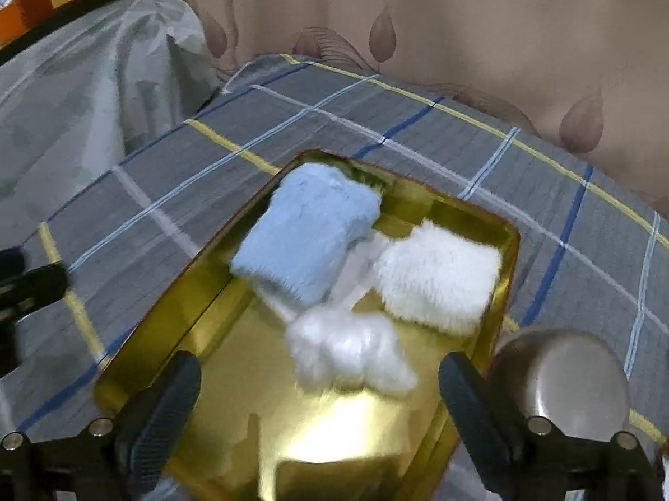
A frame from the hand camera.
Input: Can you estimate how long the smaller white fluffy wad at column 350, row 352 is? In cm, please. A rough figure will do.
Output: 6 centimetres
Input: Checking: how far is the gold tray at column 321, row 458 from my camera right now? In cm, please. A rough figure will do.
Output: 17 centimetres
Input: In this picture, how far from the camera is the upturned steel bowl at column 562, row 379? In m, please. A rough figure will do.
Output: 0.15 metres
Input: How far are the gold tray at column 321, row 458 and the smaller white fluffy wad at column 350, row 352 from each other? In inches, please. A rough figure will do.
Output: 3 inches
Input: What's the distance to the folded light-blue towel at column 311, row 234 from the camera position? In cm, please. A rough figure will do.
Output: 21 centimetres
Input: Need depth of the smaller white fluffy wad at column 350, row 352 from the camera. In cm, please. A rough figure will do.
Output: 18 centimetres
